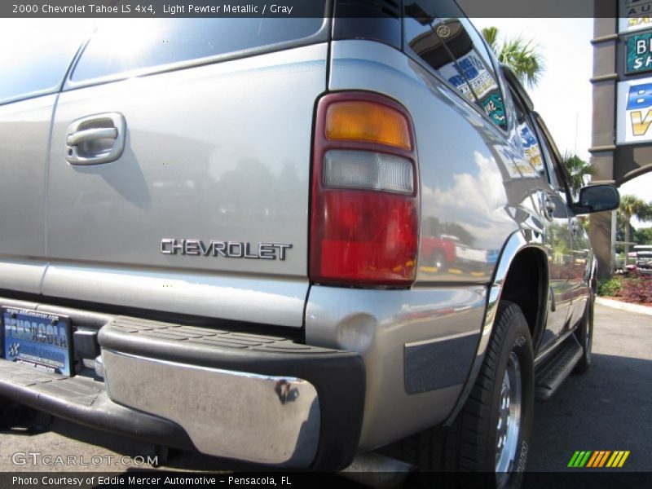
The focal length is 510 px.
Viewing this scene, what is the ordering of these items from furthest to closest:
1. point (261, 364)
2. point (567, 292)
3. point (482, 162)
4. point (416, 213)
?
1. point (567, 292)
2. point (482, 162)
3. point (416, 213)
4. point (261, 364)

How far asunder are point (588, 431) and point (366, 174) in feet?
8.58

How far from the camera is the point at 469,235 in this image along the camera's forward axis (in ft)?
5.52

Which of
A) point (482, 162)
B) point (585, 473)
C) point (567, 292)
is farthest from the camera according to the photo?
point (567, 292)

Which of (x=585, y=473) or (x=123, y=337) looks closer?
(x=123, y=337)

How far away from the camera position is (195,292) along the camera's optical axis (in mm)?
1547

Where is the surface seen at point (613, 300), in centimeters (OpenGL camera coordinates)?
(674, -131, -1207)

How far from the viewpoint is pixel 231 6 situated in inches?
68.9

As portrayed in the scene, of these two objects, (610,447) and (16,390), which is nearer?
(16,390)

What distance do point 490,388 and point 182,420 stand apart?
1016 mm

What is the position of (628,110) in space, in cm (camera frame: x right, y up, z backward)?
(890, 394, -1514)

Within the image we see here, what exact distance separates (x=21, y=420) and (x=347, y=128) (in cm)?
164

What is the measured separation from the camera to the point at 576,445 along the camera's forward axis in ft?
9.45

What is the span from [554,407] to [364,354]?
2.82 metres

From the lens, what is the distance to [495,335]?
185cm

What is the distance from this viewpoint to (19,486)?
214 cm

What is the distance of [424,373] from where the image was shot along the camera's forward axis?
1474mm

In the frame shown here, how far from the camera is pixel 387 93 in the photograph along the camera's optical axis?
1440mm

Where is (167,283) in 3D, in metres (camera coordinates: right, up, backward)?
(-0.50, -0.12, -1.61)

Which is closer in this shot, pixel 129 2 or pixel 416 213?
pixel 416 213

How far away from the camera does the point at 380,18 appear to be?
5.06ft

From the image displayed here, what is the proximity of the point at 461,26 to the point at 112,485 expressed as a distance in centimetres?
245

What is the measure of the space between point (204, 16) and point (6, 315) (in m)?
1.33
